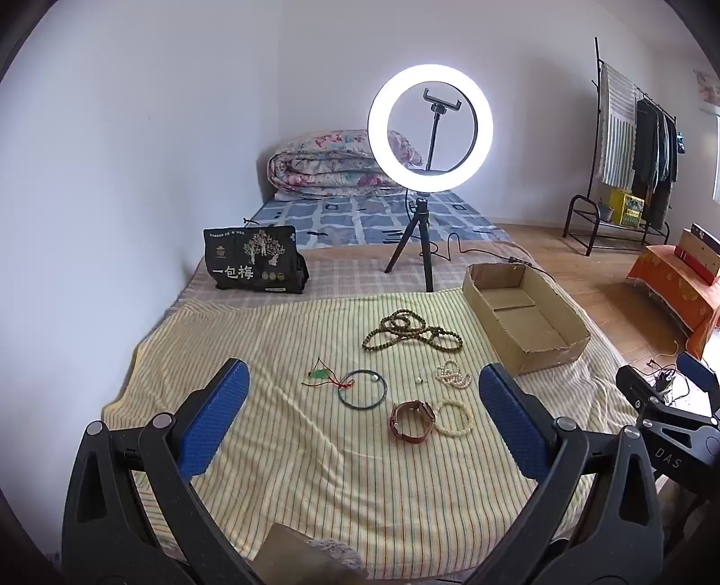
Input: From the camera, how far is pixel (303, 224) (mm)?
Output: 992 mm.
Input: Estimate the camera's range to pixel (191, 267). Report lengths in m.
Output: 0.645 m.
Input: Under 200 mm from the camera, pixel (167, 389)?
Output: No.
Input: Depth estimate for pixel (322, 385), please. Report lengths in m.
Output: 0.384 m.
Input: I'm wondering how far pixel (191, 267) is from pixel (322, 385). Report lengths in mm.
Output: 517 mm.
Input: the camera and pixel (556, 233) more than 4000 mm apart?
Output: No.
